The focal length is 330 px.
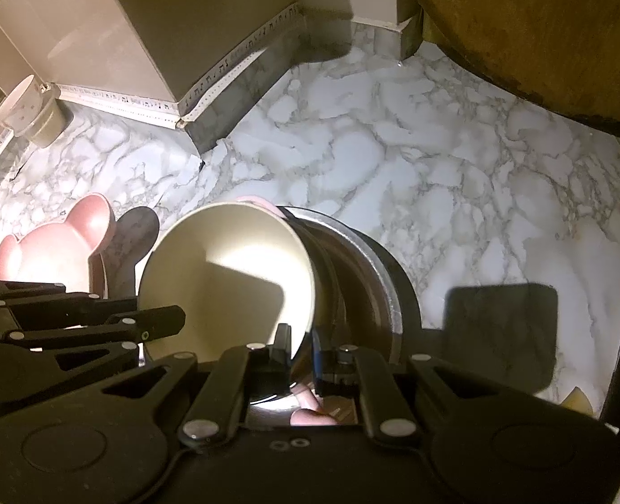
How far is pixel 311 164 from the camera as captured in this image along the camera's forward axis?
338 mm

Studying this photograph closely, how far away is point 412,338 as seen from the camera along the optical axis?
0.254 meters

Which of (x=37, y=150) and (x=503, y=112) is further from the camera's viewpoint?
(x=37, y=150)

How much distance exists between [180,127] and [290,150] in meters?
0.121

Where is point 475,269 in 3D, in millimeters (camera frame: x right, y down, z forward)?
(144, 15, 267)

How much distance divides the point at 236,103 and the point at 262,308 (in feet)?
0.897

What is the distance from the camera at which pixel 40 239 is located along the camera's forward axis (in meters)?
0.298

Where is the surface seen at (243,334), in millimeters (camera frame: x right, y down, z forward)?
(-41, 50, 199)

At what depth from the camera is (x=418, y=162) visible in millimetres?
319

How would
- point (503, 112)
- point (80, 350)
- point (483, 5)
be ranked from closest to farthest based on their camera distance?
point (80, 350), point (483, 5), point (503, 112)

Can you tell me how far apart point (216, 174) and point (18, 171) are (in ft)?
1.647

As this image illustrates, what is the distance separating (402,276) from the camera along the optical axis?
10.87 inches

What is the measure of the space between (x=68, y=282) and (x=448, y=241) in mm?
391

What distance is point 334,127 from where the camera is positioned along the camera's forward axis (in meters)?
0.354

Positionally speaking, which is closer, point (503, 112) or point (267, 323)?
point (267, 323)

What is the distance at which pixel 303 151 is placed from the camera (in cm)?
34.6

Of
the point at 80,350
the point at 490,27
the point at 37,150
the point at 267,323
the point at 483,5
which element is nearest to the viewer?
the point at 80,350

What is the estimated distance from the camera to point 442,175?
309mm

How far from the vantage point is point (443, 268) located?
10.75 inches

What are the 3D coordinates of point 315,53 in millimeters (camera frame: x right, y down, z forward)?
(9, -283, 420)

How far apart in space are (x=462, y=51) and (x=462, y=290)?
0.293 m

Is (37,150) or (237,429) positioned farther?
(37,150)

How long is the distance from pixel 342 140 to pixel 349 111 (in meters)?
0.047
